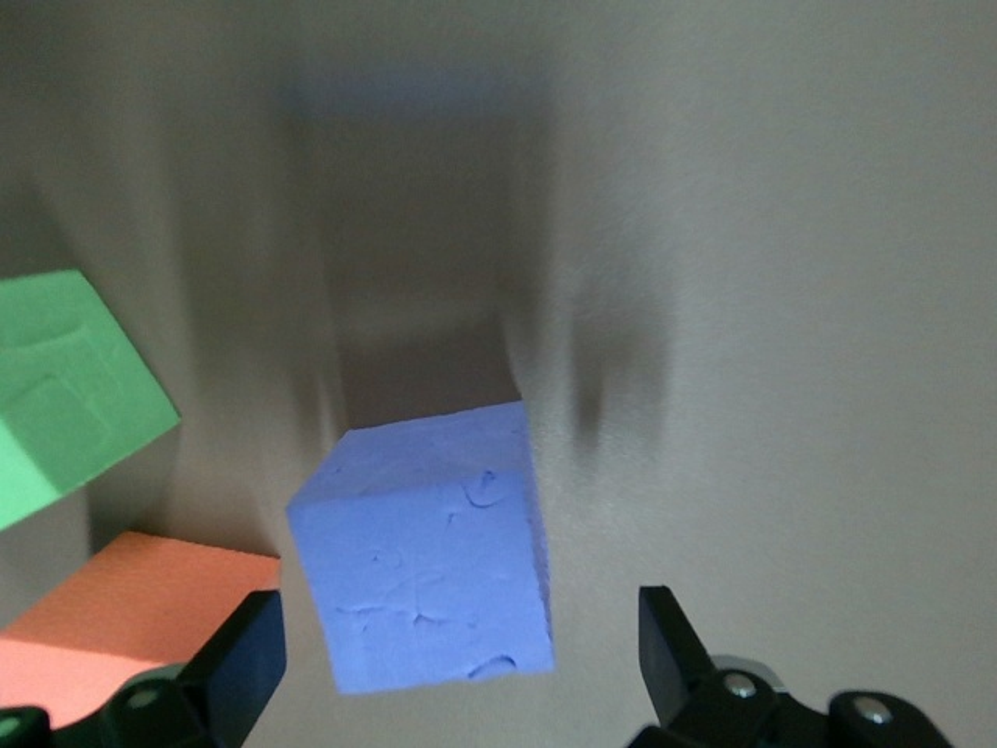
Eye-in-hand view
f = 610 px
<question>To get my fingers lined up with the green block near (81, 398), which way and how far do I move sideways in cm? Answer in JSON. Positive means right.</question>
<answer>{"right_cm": -11.1}</answer>
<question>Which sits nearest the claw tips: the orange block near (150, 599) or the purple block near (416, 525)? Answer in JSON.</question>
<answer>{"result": "purple block"}</answer>
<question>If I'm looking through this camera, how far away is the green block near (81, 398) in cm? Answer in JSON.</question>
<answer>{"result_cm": 17.4}</answer>
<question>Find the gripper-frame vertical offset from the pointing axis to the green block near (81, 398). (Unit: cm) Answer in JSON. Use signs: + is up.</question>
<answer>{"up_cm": 5.2}</answer>
